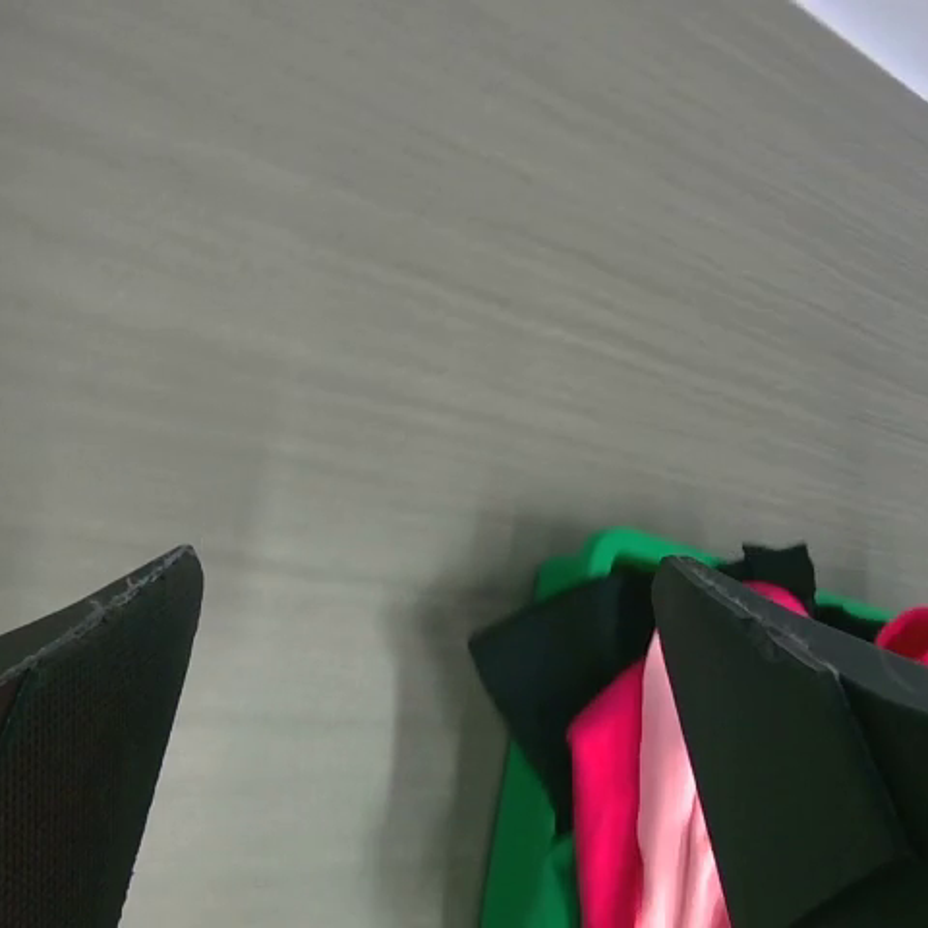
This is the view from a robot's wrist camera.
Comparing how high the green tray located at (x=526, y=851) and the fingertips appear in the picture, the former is lower.
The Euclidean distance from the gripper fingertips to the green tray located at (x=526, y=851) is 247 millimeters.
